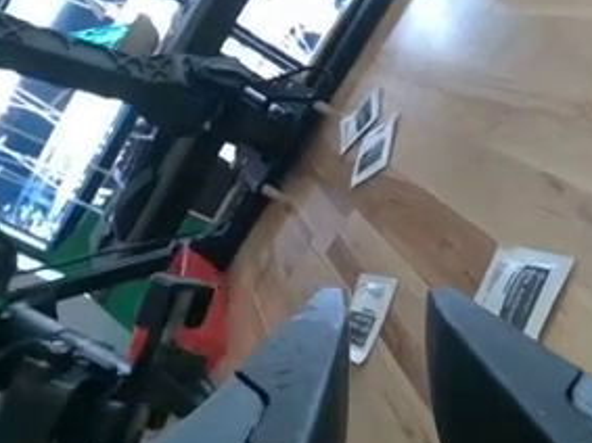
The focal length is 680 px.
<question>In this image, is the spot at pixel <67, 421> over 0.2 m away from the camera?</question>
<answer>Yes</answer>
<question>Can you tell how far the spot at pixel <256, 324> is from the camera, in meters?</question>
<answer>0.605 m or so.</answer>
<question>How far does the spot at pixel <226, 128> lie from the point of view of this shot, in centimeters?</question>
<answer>It's about 73.9 cm away.</answer>
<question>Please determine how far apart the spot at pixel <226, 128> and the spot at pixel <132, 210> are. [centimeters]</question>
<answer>Just about 42.3 cm.</answer>
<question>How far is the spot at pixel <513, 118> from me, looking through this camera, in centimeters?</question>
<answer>39.8 cm from the camera.</answer>
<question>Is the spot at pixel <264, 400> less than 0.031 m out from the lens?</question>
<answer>No</answer>
